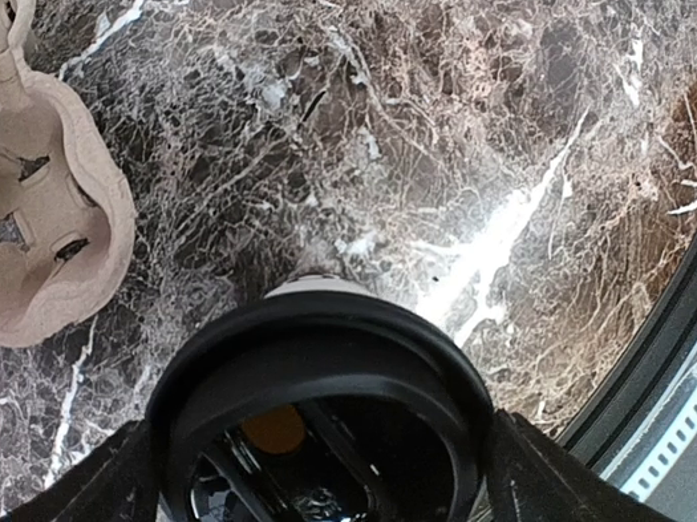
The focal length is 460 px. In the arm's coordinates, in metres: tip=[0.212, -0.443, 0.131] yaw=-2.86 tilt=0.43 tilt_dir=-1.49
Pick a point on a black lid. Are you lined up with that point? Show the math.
Black lid: at (319, 343)
Where the gripper would land: (323, 438)
Error right in the image ≈ -0.001 m
Error up in the image ≈ 0.025 m
Image right, in the arm's axes = (cos(yaw), sin(yaw)) = (cos(-2.86), sin(-2.86)) = (-0.961, -0.278)
Image up, in the arm's axes = (-sin(yaw), cos(yaw)) = (0.278, -0.961)
Move = error right × image right + error up × image up = -0.001 × (-0.961, -0.278) + 0.025 × (0.278, -0.961) = (0.008, -0.024) m
Target = tip + move = (0.212, -0.443) + (0.008, -0.024) = (0.220, -0.467) m
Distance to move = √(0.008² + (-0.024)²) = 0.025 m
Lined up (within 0.02 m)? 0.025 ≥ 0.02, so no
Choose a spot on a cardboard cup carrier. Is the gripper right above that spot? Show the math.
Cardboard cup carrier: at (0, 137)
Where the gripper would land: (323, 438)
Error right in the image ≈ -0.133 m
Error up in the image ≈ 0.087 m
Image right, in the arm's axes = (cos(yaw), sin(yaw)) = (cos(-2.86), sin(-2.86)) = (-0.961, -0.278)
Image up, in the arm's axes = (-sin(yaw), cos(yaw)) = (0.278, -0.961)
Move = error right × image right + error up × image up = -0.133 × (-0.961, -0.278) + 0.087 × (0.278, -0.961) = (0.152, -0.047) m
Target = tip + move = (0.212, -0.443) + (0.152, -0.047) = (0.364, -0.490) m
Distance to move = √(0.152² + (-0.047)²) = 0.159 m
Lined up (within 0.02 m)? 0.159 ≥ 0.02, so no
